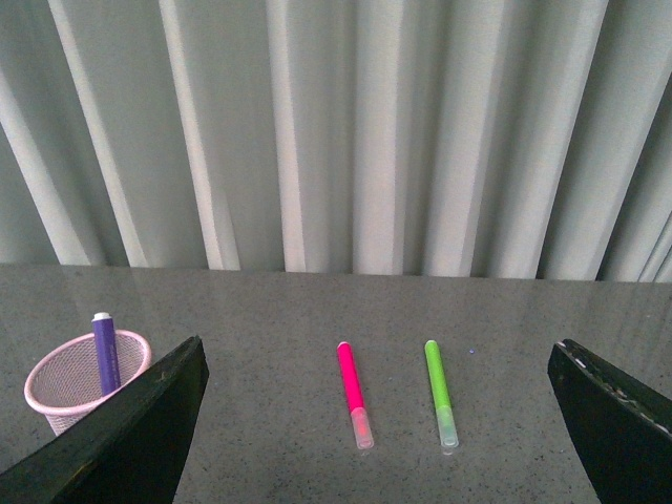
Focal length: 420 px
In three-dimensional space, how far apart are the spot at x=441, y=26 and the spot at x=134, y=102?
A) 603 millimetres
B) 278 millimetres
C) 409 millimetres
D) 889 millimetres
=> C) 409 millimetres
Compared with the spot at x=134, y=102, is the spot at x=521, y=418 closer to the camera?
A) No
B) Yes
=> B) Yes
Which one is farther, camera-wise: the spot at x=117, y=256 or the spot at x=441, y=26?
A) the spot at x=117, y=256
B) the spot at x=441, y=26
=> A) the spot at x=117, y=256
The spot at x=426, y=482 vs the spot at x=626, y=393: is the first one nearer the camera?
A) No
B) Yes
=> A) No
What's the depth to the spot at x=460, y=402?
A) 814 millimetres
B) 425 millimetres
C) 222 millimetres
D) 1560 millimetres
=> B) 425 millimetres
